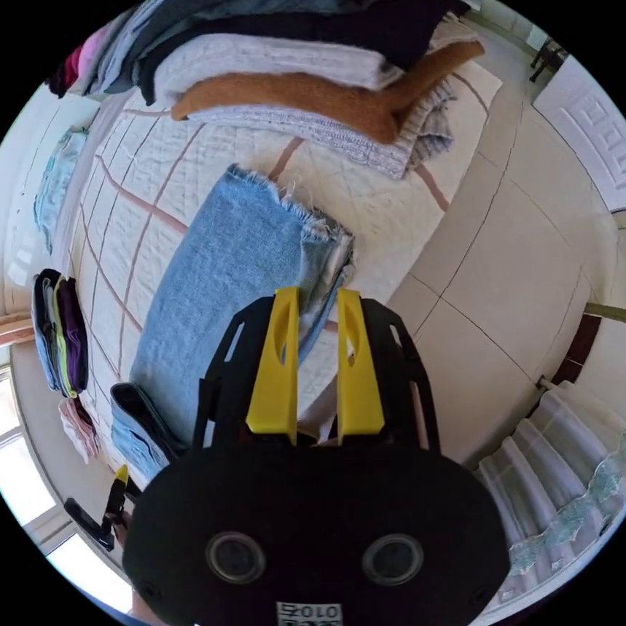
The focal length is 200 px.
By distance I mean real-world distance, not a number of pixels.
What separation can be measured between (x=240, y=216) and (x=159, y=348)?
23.4 centimetres

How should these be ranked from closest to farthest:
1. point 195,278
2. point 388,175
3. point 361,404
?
point 361,404 → point 388,175 → point 195,278

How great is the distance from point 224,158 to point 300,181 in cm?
12.6

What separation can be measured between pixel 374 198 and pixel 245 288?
0.162 m

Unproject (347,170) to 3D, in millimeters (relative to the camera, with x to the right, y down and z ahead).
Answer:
(33, -146, 177)

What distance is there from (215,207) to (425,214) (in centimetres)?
23.4

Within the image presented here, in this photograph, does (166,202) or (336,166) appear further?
(166,202)

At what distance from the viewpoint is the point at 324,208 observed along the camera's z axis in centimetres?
18.9

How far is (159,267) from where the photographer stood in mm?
255

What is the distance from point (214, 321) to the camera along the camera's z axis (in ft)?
0.745

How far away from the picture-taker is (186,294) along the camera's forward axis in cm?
23.4

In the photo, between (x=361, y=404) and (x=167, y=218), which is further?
(x=167, y=218)

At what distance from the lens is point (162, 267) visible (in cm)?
25.3

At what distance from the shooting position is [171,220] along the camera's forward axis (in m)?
0.243

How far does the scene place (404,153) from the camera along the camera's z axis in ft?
0.448

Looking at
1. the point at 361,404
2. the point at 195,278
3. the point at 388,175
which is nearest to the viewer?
the point at 361,404

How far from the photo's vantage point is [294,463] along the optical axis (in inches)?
1.77

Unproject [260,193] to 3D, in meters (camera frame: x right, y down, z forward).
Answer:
(-0.055, -0.123, 0.187)

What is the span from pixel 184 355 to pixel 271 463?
0.266 metres

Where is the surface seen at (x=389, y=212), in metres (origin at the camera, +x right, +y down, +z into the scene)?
(0.075, -0.101, 0.180)

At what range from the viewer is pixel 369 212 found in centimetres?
18.2

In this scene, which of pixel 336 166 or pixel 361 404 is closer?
pixel 361 404

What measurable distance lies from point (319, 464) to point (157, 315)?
31.8cm
